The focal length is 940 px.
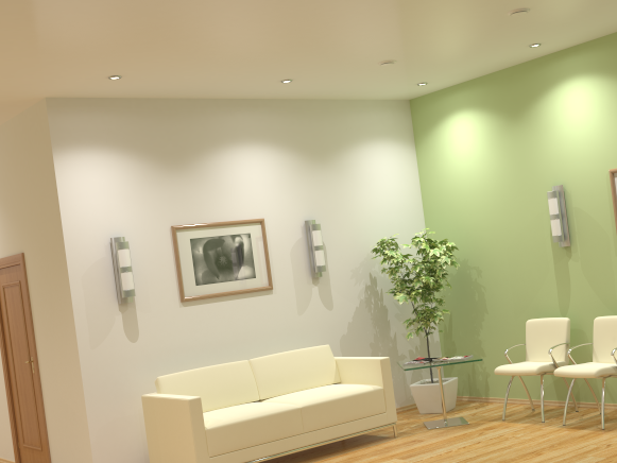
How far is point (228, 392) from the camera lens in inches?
327

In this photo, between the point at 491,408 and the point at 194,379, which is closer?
the point at 194,379

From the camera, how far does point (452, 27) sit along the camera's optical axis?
7.32 m

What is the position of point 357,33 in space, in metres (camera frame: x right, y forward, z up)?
(0.37, 7.16, 1.49)

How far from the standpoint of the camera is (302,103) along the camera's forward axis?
379 inches

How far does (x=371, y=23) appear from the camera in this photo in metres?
6.92

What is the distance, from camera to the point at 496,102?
942 cm

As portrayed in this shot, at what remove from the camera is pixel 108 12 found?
589 cm

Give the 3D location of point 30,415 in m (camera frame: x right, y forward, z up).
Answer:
(-2.70, 9.21, -1.80)

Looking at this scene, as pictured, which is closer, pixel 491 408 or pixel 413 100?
pixel 491 408

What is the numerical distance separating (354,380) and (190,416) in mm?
2010

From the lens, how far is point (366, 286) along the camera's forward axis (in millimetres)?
9855

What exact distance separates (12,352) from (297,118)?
369 centimetres

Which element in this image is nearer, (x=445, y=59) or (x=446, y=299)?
(x=445, y=59)

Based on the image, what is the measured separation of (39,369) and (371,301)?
337cm

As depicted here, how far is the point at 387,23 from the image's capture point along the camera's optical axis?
6980mm

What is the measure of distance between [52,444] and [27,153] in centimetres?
268

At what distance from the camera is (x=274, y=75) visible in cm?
834

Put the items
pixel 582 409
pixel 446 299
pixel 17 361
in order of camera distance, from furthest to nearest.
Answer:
pixel 446 299 > pixel 17 361 > pixel 582 409

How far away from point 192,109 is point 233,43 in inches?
77.4

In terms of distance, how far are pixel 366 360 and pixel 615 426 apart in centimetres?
228

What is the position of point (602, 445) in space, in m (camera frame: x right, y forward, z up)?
(2.27, 7.11, -1.65)

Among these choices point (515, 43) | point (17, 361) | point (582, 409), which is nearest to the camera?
point (515, 43)
